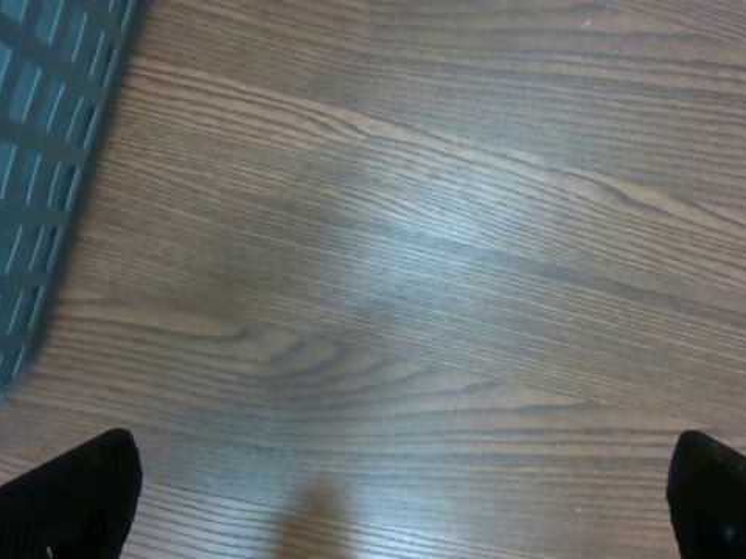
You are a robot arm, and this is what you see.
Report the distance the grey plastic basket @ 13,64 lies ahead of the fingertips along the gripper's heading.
0.15 meters
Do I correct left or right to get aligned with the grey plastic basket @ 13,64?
left
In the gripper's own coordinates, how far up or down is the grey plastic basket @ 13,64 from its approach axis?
0.06 meters up
